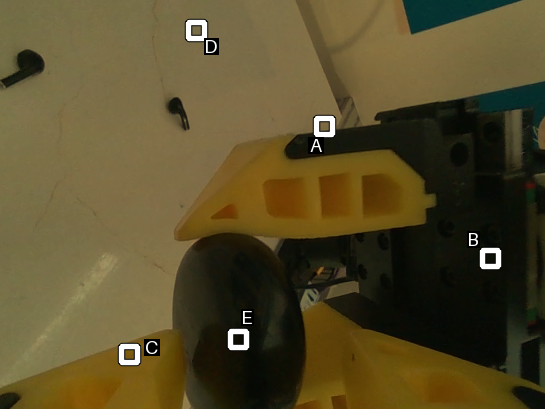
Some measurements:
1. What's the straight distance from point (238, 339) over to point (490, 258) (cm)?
7.2 cm.
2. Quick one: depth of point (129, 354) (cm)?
8.2 cm.
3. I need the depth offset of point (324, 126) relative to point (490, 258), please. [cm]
51.1 cm.
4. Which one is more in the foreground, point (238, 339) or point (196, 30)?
Point (238, 339).
